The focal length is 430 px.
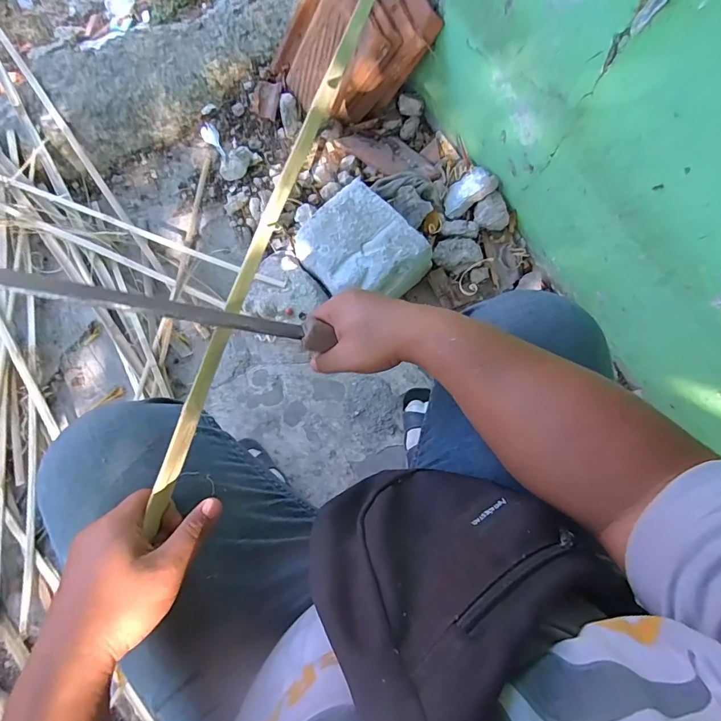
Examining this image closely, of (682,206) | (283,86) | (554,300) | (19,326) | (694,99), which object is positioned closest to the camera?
(554,300)

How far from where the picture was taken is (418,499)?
1.102ft

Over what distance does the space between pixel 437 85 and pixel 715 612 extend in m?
0.95

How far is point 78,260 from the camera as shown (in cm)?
86.4

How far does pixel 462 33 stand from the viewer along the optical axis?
0.74 m

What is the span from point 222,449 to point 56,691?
0.21m

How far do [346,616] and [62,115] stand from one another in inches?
44.45

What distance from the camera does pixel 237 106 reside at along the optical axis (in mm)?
970

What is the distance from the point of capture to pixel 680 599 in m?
0.24

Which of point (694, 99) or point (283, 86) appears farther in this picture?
point (283, 86)

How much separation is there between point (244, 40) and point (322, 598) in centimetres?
114.3

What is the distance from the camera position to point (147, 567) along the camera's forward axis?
0.967ft

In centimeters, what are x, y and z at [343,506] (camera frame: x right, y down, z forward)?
(-1.3, 11.4, 33.4)

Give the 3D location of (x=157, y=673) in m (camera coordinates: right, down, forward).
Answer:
(-0.166, 0.256, 0.349)

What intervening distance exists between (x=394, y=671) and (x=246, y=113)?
3.522ft

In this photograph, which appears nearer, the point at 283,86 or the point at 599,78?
the point at 599,78

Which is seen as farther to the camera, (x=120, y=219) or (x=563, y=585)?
(x=120, y=219)

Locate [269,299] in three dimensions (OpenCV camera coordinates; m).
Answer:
(-0.177, -0.117, 0.826)

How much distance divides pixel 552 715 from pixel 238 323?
1.087ft

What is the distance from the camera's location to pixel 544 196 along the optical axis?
2.467ft

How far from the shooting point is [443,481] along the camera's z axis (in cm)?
36.0

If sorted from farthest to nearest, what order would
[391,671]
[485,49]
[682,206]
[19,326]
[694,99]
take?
[19,326], [485,49], [682,206], [694,99], [391,671]

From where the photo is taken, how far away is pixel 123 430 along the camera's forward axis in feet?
1.25
